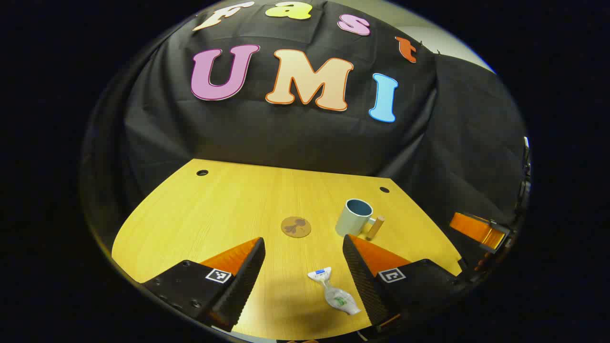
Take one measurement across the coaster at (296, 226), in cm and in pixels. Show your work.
True size ≈ 8.3 cm
Edge pixels: (280, 227), (311, 227)
Apparent size = 311 − 280 = 31 px
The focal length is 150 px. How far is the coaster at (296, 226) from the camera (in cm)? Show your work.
Depth = focal length × true size / apparent size = 150 × 8.3 / 31 = 40.2 cm
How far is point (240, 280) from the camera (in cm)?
6.7
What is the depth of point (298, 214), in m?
0.442
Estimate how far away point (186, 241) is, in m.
0.243
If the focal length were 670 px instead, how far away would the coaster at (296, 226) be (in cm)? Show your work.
Depth = focal length × true size / apparent size = 670 × 8.3 / 31 = 179.4 cm
